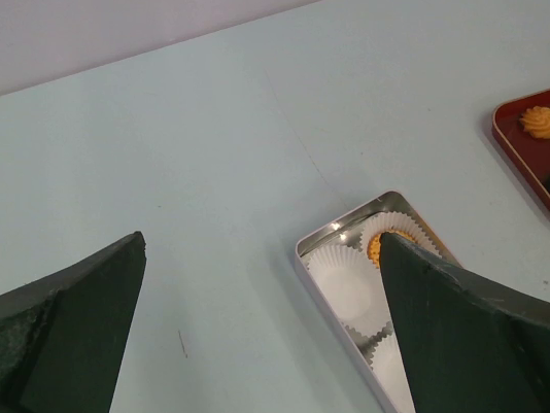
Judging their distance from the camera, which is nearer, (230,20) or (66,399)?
(66,399)

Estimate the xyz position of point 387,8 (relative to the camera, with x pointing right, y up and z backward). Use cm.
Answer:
(15.5, 27.3, -54.9)

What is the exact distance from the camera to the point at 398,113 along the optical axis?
0.47 meters

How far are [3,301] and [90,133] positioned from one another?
430 millimetres

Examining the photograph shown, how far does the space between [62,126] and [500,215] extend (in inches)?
19.68

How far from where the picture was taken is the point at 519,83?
48.0cm

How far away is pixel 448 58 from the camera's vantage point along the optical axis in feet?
1.65

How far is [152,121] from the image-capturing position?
1.559ft

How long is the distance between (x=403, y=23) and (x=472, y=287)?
53.1cm

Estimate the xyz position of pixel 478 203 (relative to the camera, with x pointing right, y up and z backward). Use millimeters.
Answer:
(206, 3, -411)

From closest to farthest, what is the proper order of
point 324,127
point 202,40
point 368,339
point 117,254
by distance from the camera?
point 117,254, point 368,339, point 324,127, point 202,40

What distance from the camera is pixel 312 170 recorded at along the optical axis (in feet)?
1.43

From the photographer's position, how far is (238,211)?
0.42m

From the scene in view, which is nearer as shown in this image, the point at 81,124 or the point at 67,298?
the point at 67,298

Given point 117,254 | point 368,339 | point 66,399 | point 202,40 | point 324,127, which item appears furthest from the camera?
point 202,40

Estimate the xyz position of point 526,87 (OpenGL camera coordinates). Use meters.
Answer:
(0.299, 0.142, -0.478)

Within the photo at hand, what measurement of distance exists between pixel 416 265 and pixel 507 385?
4.4 centimetres

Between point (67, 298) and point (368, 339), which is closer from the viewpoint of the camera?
point (67, 298)

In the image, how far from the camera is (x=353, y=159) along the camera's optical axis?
1.446 feet

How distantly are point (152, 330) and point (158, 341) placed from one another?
1.2cm

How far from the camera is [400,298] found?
0.13 metres

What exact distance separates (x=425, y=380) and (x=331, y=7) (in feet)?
1.81

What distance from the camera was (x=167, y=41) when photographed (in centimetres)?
53.7
